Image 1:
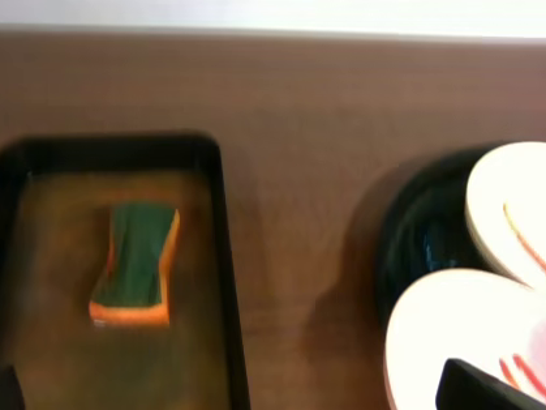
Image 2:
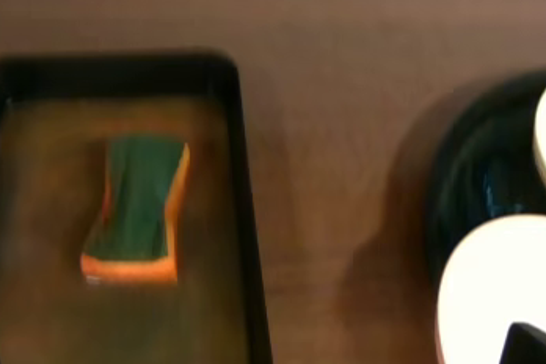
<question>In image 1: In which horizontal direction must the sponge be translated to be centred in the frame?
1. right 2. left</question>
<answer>1</answer>
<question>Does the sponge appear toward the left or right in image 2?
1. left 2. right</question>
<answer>1</answer>
